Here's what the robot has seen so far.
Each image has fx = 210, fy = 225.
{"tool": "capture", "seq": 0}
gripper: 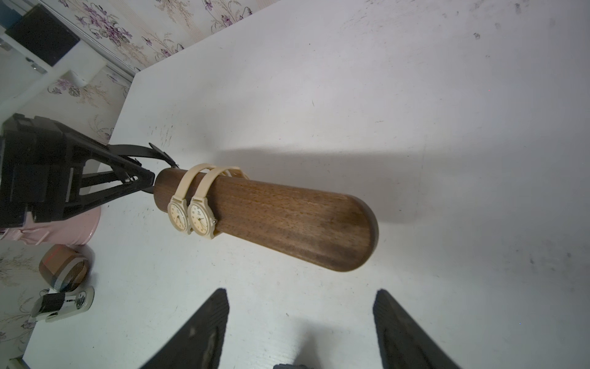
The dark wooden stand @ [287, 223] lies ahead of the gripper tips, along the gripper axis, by 66 mm.
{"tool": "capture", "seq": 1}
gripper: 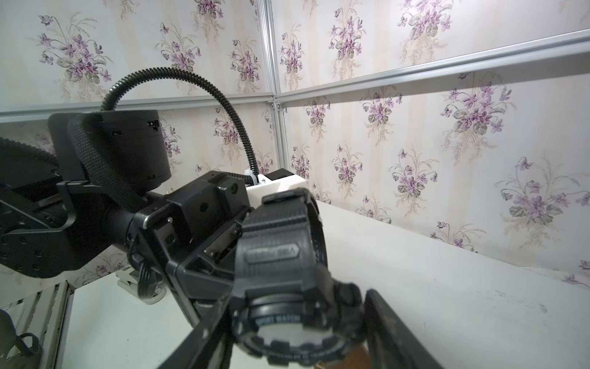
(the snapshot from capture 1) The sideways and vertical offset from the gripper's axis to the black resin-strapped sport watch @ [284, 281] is 5 mm left and 26 mm up.
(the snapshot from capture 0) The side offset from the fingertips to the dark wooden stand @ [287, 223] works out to 9 mm left.
